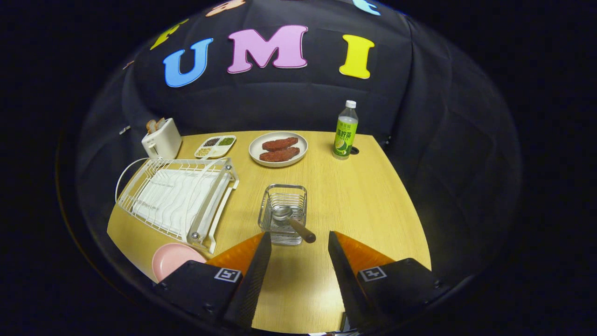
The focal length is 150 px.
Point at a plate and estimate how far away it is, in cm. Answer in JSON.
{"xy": [255, 150], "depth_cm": 50.8}
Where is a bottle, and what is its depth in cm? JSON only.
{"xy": [347, 118], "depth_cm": 39.1}
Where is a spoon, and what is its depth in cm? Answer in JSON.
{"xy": [282, 213], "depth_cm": 29.3}
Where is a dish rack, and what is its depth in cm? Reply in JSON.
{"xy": [175, 195], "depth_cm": 34.3}
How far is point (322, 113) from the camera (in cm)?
67.2
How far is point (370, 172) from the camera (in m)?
0.436
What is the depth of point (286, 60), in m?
0.469
